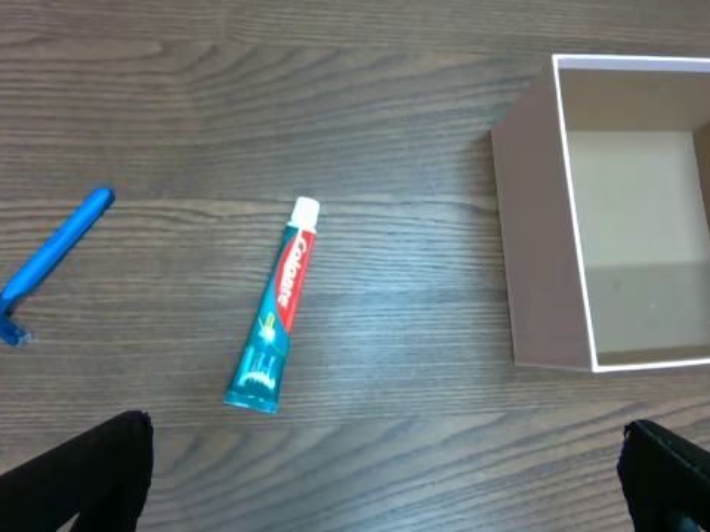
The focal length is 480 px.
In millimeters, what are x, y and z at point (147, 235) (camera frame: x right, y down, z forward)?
(-142, -21, 341)

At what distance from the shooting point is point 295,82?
1.213ft

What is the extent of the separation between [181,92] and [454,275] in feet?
0.795

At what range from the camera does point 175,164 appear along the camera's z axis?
1.152 ft

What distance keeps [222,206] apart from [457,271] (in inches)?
6.95

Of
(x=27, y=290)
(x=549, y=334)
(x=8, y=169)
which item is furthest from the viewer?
(x=8, y=169)

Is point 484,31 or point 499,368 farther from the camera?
point 484,31

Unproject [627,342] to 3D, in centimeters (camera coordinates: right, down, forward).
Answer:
(21.1, 5.9, 35.5)

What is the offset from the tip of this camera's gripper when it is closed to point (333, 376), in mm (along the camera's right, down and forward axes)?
(-20, 42, 239)

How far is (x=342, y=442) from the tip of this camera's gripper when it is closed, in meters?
0.248

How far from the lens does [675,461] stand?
7.5cm

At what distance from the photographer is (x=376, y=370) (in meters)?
0.337

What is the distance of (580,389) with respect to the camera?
1.138ft

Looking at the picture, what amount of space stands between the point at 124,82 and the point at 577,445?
424 millimetres

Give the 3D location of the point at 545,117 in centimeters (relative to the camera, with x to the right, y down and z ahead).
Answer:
(11.6, -9.1, 28.5)

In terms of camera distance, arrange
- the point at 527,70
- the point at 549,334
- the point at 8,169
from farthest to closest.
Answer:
the point at 527,70
the point at 8,169
the point at 549,334

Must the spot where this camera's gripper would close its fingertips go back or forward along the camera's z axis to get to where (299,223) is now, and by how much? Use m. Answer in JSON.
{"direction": "forward", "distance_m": 0.234}

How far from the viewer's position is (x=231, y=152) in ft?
1.168

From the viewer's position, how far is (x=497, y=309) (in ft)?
1.155

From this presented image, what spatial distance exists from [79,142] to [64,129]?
14 mm

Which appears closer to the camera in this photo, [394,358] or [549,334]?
[549,334]

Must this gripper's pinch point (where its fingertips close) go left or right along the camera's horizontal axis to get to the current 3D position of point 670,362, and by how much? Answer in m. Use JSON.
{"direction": "right", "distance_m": 0.166}

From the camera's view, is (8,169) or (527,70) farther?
(527,70)

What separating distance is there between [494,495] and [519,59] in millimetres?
342

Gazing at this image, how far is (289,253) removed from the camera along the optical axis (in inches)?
12.85

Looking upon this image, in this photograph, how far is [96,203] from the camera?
331 millimetres

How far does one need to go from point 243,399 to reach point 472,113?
274mm
